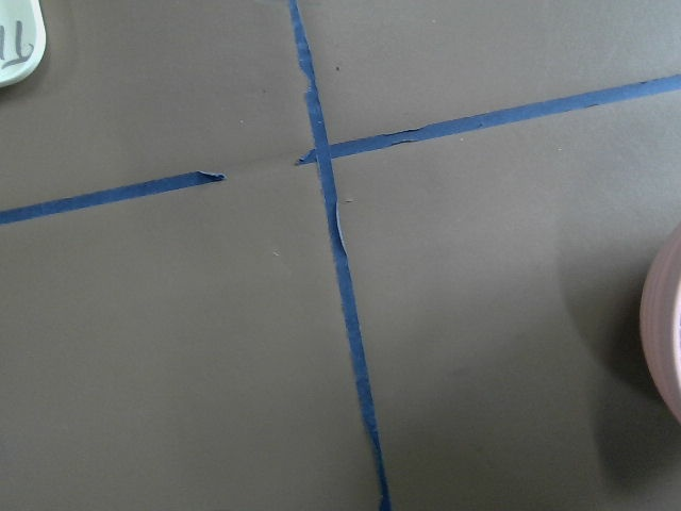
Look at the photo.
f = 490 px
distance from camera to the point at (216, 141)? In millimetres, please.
about 357mm
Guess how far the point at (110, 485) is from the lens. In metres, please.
about 0.362m
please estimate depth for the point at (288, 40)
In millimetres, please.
about 354mm
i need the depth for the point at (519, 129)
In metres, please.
about 0.347m
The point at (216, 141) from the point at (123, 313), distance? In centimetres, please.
about 14.3cm
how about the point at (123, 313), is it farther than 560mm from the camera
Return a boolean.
false
